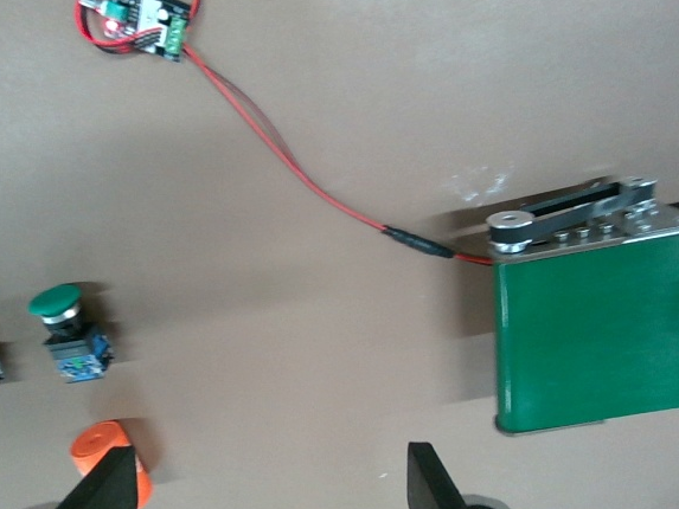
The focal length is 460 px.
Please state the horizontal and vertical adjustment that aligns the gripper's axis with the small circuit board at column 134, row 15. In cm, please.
9.6 centimetres to the left and 21.7 centimetres up, then it's aligned.

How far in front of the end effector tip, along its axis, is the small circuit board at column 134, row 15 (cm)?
14.1 centimetres from the fingertips.

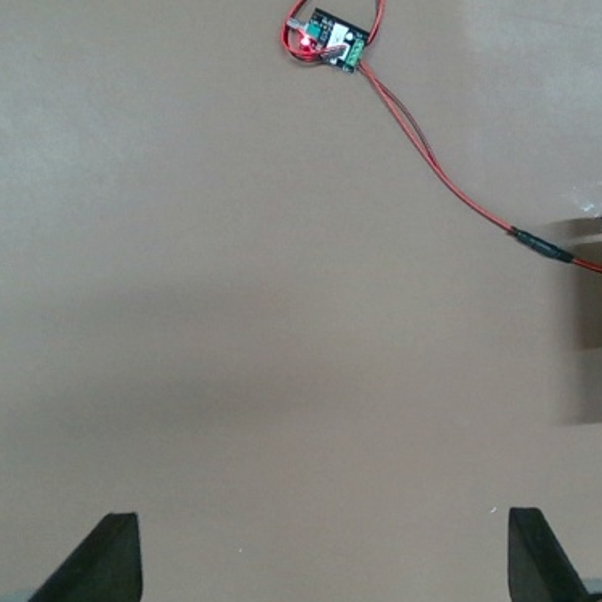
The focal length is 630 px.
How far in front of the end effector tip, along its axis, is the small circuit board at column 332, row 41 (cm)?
36.1 centimetres from the fingertips.

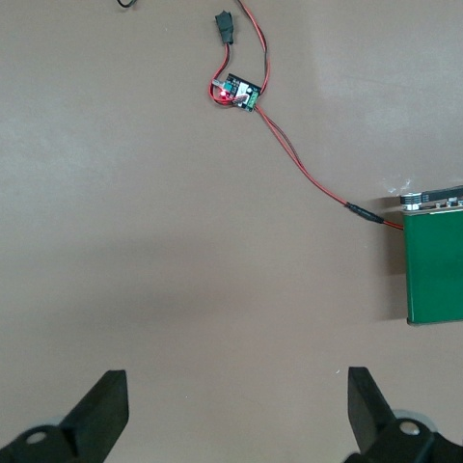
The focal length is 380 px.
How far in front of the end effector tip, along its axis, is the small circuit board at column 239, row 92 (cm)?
36.5 centimetres from the fingertips.

